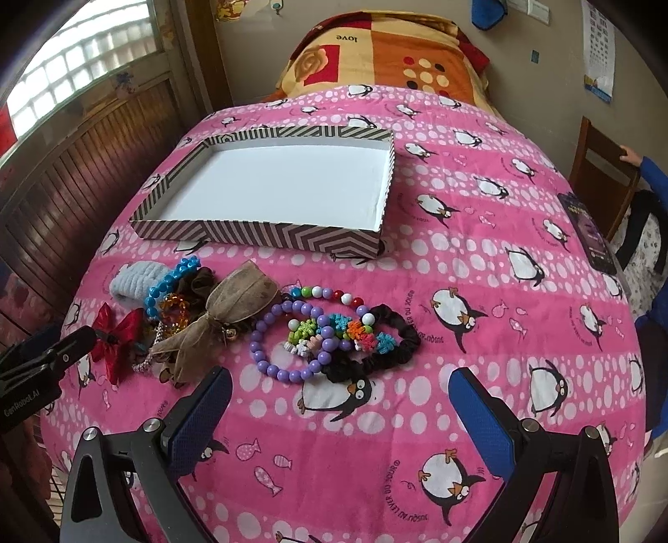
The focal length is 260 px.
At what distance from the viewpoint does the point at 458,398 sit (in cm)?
9.4

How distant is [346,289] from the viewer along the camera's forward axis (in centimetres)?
22.2

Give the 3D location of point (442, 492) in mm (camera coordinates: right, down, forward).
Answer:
(75, 137, 130)

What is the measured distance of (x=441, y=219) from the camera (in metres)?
0.263

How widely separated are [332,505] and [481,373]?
0.148m

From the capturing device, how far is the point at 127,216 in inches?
12.22

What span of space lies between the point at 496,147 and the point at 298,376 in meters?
0.478

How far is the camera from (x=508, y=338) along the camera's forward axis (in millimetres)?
186

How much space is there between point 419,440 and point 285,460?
9.5cm

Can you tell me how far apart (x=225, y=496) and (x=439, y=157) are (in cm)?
47.6

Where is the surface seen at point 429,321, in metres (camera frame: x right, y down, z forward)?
(0.076, 0.021, 0.201)

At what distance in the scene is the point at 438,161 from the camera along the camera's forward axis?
1.075 ft

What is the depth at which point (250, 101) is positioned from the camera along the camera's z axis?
0.686 meters

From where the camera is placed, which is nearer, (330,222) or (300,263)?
(300,263)

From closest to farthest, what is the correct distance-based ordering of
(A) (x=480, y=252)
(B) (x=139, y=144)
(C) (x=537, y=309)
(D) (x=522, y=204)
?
1. (C) (x=537, y=309)
2. (A) (x=480, y=252)
3. (D) (x=522, y=204)
4. (B) (x=139, y=144)

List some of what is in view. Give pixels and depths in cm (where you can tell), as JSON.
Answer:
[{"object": "dark booklet", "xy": [589, 230]}, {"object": "black scrunchie", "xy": [409, 341], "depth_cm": 18.6}, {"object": "striped box", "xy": [259, 238], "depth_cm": 23.8}, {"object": "purple bead bracelet", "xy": [288, 343]}, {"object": "wooden chair", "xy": [601, 167]}, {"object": "brown ribbon bow", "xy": [226, 318], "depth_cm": 18.2}]

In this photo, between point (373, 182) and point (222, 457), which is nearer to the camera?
point (222, 457)

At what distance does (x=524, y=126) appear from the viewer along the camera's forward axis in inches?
22.26
